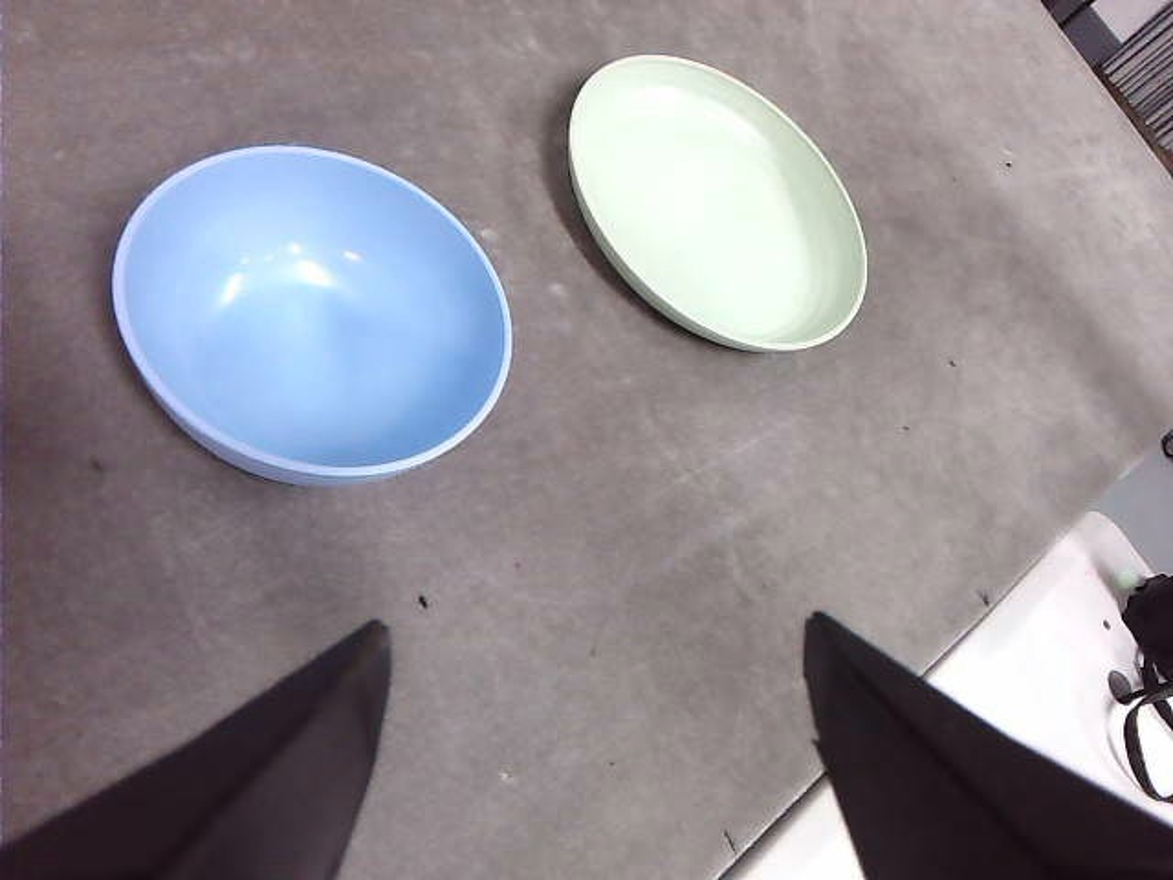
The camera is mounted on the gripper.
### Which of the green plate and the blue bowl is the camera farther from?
The green plate

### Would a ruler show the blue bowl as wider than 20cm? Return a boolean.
False

